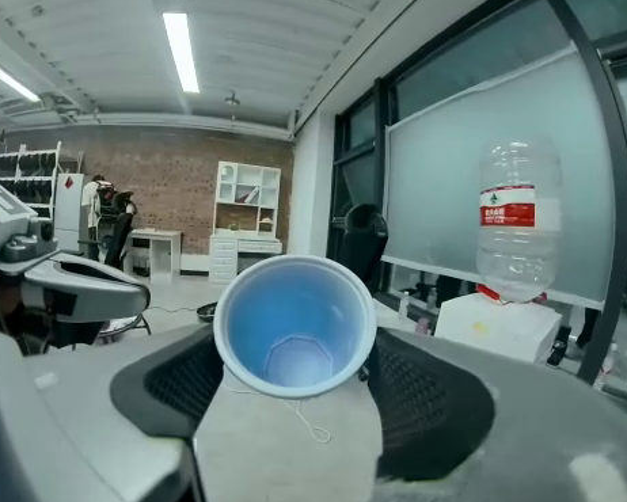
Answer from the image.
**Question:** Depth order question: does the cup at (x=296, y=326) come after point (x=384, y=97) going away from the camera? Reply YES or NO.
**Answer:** NO.

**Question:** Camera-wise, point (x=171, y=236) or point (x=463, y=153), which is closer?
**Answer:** Point (x=463, y=153) is nearer the lens.

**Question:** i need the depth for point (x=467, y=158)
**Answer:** Maybe 1.1 metres.

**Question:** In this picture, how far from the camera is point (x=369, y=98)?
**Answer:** About 1.9 metres.

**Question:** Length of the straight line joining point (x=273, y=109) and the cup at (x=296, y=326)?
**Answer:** roughly 3.5 metres

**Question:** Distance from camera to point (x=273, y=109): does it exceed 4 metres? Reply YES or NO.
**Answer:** NO.

